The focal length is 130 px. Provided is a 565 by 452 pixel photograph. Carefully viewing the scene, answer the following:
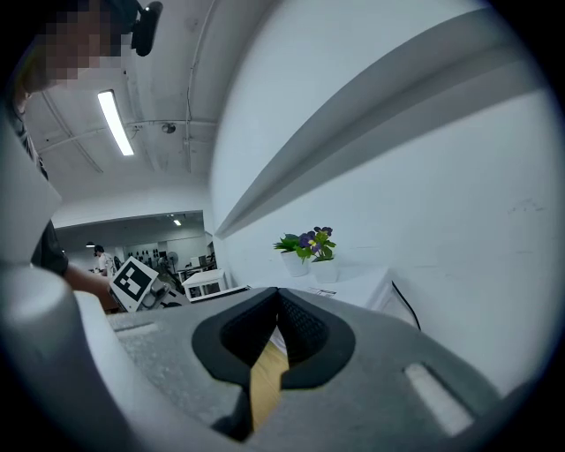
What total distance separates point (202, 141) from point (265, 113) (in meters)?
2.173

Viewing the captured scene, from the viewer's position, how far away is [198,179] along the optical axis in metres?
2.918

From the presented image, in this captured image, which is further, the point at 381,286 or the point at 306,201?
the point at 306,201

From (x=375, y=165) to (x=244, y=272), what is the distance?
71.40 inches

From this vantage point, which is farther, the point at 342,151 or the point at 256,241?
the point at 256,241

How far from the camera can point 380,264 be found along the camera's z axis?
36.9 centimetres

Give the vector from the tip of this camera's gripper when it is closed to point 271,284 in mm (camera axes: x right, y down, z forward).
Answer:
(-20, 159, 348)

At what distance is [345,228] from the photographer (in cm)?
47.2

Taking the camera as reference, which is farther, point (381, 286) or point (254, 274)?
point (254, 274)

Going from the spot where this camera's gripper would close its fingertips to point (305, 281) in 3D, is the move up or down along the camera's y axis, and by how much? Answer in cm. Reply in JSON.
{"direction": "down", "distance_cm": 12.8}

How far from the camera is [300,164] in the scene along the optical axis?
609mm

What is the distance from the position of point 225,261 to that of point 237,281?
94.2 centimetres

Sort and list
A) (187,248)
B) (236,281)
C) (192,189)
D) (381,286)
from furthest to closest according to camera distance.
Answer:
1. (187,248)
2. (192,189)
3. (236,281)
4. (381,286)

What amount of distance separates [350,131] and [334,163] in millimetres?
131

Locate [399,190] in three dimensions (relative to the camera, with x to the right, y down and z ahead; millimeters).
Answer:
(344, -101, 299)

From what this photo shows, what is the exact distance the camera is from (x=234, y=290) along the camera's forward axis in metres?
0.491

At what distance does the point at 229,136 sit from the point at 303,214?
109.9 cm

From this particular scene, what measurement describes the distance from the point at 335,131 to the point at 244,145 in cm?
61.0

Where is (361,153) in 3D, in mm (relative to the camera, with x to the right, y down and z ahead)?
(274, -241, 371)

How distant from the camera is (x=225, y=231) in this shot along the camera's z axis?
2432 mm

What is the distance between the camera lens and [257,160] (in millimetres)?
647

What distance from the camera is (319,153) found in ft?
1.680

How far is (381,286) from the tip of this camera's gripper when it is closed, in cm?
30.9

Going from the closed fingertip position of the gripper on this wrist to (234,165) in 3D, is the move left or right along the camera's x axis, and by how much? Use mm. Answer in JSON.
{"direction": "left", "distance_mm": 357}

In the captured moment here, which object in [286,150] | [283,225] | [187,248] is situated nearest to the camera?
[286,150]

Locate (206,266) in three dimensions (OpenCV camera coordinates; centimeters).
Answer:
(-201.8, 112.7, 335.1)

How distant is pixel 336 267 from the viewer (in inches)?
13.60
